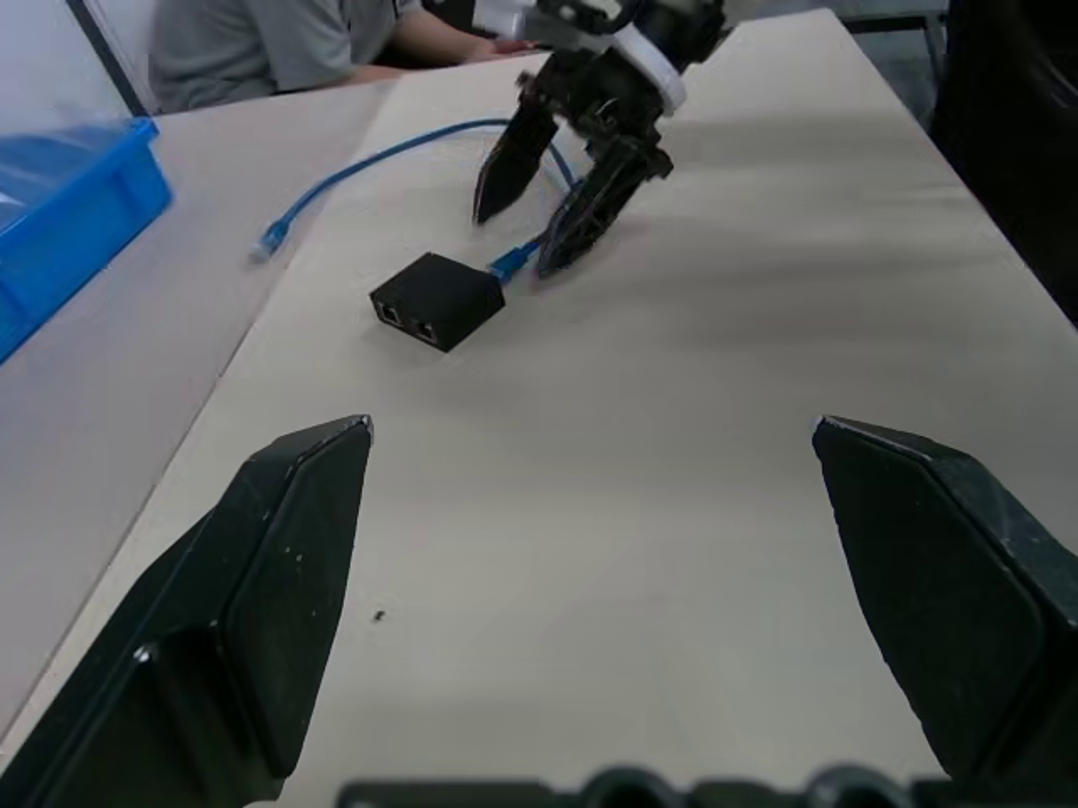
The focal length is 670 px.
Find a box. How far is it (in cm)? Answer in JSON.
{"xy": [437, 298], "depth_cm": 32.8}
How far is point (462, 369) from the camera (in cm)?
31.8
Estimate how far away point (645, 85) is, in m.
0.305
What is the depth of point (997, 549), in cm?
6.5
